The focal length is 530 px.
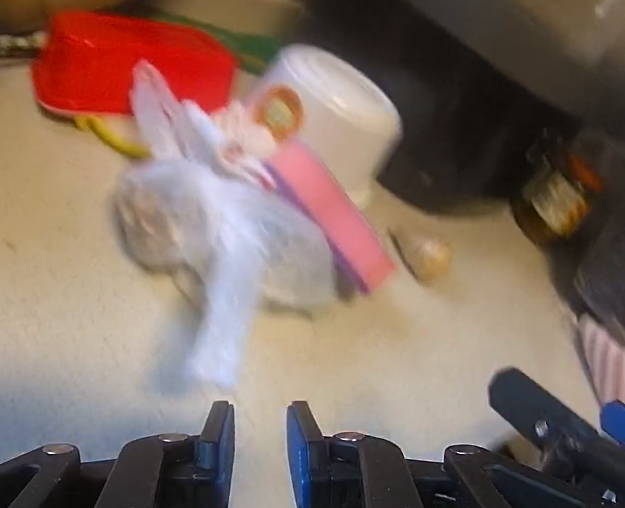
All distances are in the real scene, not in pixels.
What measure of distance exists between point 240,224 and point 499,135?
299 millimetres

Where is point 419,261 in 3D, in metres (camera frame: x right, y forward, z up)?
(0.089, 0.433, -0.005)

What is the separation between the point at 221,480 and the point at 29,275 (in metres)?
0.224

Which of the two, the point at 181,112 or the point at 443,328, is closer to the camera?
the point at 181,112

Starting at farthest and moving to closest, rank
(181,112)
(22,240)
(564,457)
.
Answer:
(181,112) → (22,240) → (564,457)

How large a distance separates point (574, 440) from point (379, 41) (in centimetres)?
42.6

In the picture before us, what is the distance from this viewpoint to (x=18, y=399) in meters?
0.216

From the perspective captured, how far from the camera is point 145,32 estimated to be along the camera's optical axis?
15.76 inches

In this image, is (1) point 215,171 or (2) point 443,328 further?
(2) point 443,328

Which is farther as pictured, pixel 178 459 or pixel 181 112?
pixel 181 112

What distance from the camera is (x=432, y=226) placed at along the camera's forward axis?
0.520 metres

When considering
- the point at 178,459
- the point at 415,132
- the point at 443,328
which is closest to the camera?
the point at 178,459

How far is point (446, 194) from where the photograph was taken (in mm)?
514

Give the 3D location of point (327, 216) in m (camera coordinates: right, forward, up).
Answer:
(0.010, 0.328, 0.024)

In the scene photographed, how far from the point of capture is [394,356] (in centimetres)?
36.2

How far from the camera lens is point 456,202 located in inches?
20.73

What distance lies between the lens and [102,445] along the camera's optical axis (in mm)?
223

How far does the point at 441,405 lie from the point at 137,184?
24.9 cm

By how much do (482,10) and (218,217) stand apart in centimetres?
30.9

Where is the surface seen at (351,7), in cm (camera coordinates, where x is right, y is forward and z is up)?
(4.5, 50.6, 25.7)

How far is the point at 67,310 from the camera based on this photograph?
0.871 feet

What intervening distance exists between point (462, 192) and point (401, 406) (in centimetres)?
25.8

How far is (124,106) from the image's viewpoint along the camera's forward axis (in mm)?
378
